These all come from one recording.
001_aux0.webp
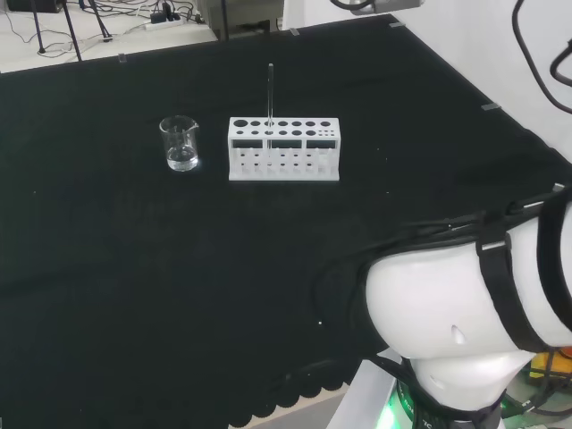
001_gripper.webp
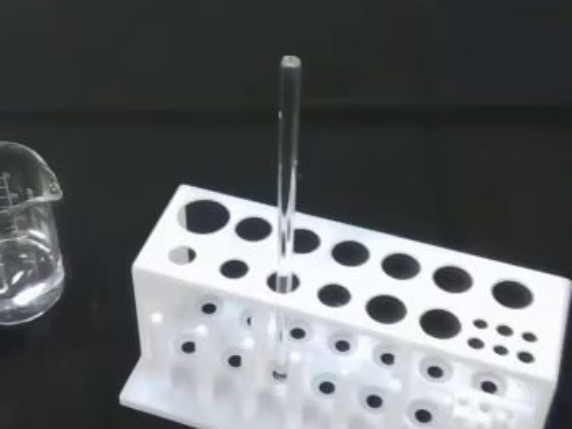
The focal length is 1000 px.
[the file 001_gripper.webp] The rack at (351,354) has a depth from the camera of 568 millimeters.
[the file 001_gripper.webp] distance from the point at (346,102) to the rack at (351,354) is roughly 282 millimeters
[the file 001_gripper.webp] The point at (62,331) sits 626 millimeters from the camera.
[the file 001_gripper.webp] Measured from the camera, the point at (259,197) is 716 millimeters away.
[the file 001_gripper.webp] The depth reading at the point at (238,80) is 812 millimeters.
